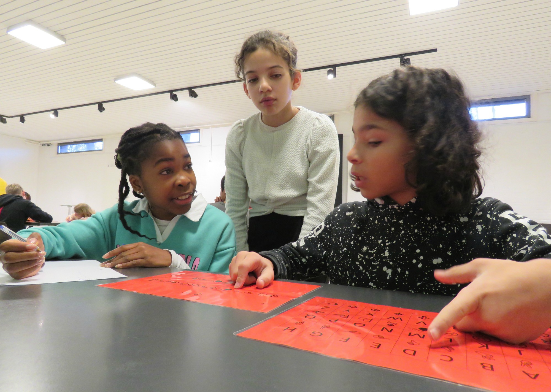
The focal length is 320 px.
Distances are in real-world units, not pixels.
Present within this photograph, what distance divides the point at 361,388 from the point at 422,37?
3695 mm

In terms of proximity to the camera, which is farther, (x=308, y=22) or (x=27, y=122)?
(x=27, y=122)

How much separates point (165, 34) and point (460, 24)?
2820mm

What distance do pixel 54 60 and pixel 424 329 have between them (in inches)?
191

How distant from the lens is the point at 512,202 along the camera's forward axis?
14.5 feet

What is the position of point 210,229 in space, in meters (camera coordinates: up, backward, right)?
(-0.11, -1.08, -0.22)

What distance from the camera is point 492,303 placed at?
0.36m

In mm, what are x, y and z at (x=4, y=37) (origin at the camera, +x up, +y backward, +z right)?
(1696, -3451, -2899)

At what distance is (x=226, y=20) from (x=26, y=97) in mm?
4009

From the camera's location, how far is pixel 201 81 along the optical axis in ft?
14.4

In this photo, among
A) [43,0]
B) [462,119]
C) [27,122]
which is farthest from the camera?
[27,122]

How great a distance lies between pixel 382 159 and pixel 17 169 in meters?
9.52

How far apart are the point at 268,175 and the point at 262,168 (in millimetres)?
38

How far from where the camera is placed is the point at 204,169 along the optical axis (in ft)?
21.2

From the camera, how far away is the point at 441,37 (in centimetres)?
317

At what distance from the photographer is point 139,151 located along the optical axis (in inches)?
42.6

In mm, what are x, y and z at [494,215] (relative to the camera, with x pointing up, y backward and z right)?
(-37, -603, 408)

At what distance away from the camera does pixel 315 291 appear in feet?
1.94

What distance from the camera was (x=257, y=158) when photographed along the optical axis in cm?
125

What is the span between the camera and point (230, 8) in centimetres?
286

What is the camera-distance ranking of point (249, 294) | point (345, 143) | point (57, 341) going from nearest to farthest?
1. point (57, 341)
2. point (249, 294)
3. point (345, 143)

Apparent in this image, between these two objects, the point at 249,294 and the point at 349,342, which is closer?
the point at 349,342
